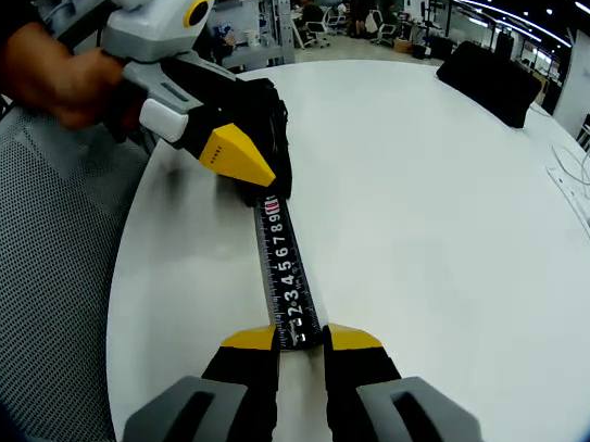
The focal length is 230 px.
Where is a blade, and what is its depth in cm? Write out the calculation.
Location: (283, 273)
Edges: (264, 278), (303, 267)
Size in pixels = sqrt((303 - 264)^2 + (278 - 267)^2) = 41 px
Actual size: about 2.4 cm
Distance = focal length * actual size / size in pixels = 230 * 2.4 / 41 = 13.5 cm
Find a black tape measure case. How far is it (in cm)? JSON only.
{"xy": [270, 129], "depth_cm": 15.0}
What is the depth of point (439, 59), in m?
3.10
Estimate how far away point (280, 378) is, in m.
0.11
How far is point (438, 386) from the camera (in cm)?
9.0
